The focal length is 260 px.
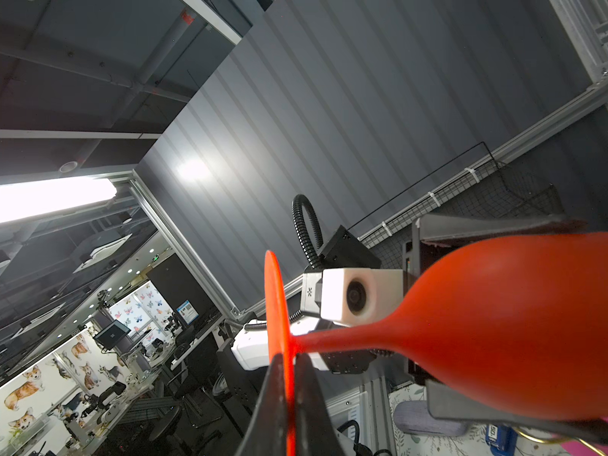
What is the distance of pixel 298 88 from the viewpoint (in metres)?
0.614

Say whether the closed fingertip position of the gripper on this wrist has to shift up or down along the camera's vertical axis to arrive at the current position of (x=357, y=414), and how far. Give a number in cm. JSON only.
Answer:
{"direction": "down", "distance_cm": 44.5}

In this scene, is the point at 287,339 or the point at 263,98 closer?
the point at 287,339

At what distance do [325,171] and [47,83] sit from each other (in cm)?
321.1

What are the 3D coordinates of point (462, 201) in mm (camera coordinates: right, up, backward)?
(366, 58, -609)

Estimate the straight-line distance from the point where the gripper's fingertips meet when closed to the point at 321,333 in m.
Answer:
0.018

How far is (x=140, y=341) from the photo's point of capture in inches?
121.38

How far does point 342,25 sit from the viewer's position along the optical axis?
56.4 centimetres

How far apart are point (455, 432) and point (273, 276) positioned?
64.5cm

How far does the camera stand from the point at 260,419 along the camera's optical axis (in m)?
0.064

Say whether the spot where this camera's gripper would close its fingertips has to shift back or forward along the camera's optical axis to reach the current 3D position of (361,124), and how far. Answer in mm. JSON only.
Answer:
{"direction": "forward", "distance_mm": 517}

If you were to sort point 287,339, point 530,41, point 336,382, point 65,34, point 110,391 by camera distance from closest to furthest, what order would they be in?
point 287,339
point 530,41
point 336,382
point 65,34
point 110,391

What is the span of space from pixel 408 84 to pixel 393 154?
0.142 metres

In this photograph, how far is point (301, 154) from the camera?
0.655 m

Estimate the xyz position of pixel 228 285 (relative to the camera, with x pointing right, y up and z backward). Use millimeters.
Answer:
(-240, -168, -799)

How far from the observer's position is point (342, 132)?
0.624 meters

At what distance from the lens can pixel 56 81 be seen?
2322 mm

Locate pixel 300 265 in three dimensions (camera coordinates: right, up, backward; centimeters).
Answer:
(-1.4, -9.9, -73.7)

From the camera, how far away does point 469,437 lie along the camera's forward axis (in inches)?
20.96

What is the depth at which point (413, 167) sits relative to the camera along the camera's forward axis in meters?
0.619

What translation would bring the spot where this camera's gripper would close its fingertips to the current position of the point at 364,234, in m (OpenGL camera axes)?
(0.161, 0.034, -0.574)

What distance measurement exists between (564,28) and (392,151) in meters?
0.363

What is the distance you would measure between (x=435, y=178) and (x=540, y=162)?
0.207 m

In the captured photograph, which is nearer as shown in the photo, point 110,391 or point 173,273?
point 173,273

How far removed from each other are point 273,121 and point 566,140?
0.637m

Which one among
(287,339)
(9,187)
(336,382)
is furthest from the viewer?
(336,382)

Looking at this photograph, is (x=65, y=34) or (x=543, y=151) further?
(x=65, y=34)
